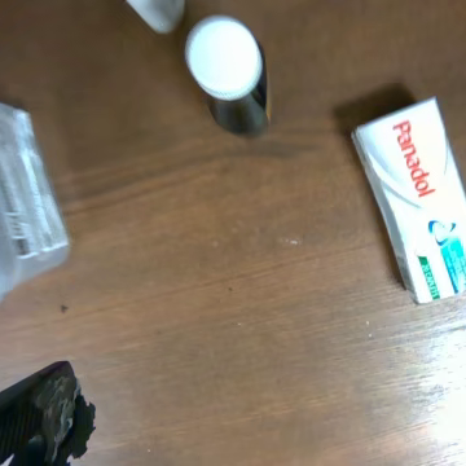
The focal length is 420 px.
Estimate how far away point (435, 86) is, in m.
0.28
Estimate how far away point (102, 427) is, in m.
0.32
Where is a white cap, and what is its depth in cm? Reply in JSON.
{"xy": [223, 56], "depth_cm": 17.3}
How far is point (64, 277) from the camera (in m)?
0.30
